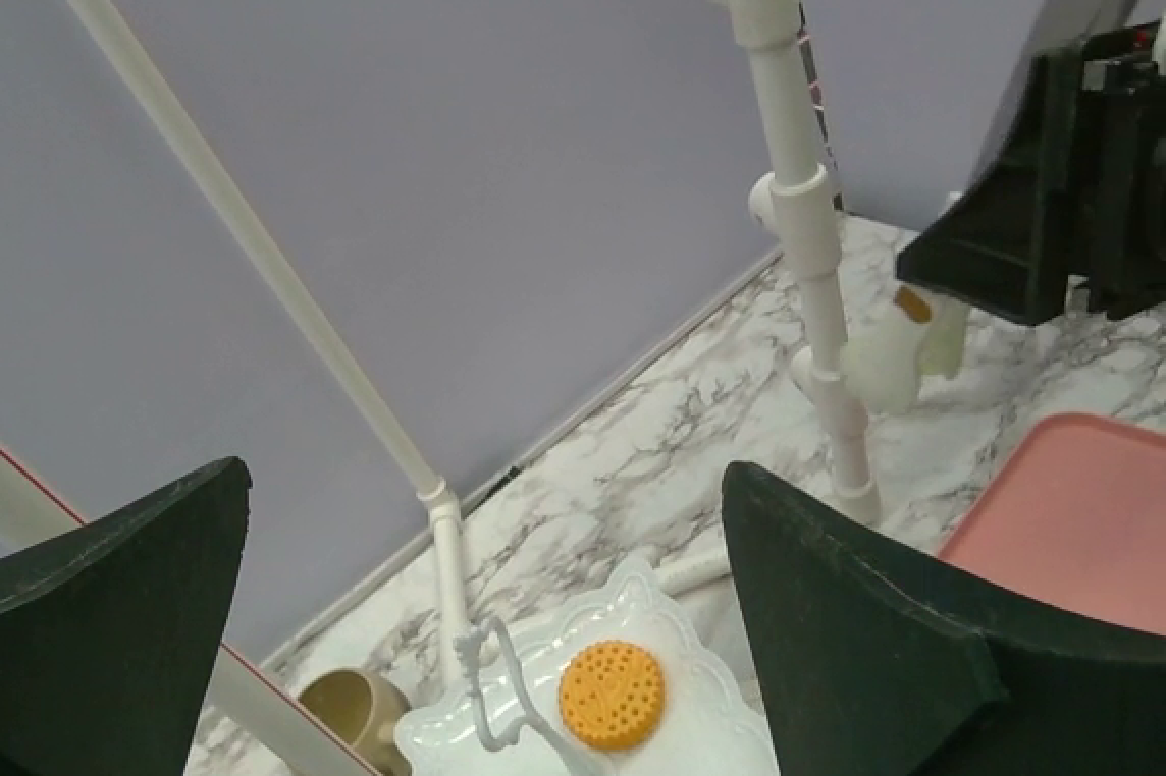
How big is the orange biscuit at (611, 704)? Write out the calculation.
Actual size: about 4.7 cm
Edge pixels: (611, 640), (611, 750)
Size in pixels = 750 - 640 = 110 px
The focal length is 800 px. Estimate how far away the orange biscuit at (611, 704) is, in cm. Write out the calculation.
Depth = focal length * actual size / size in pixels = 800 * 4.7 / 110 = 34.2 cm
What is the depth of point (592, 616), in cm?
38.6
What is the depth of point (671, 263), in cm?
91.3
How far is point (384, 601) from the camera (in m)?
0.814
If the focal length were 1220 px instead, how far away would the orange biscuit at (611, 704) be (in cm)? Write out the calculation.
Depth = focal length * actual size / size in pixels = 1220 * 4.7 / 110 = 52.1 cm
